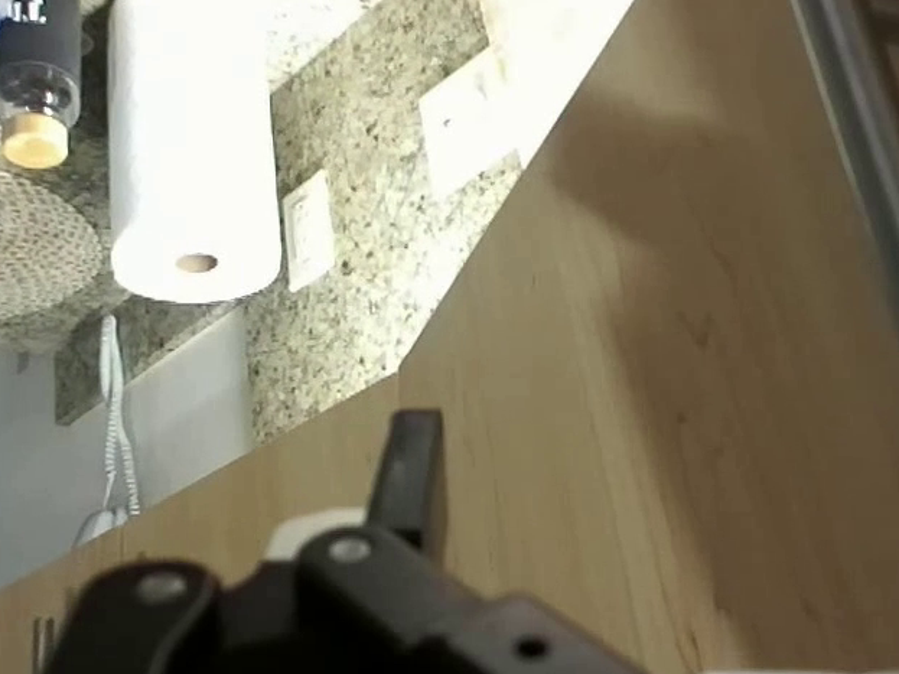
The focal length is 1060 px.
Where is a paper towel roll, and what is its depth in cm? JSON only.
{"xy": [195, 254], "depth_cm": 101.7}
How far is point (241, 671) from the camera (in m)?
0.11
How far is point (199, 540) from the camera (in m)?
0.63
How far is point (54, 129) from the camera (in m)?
0.91
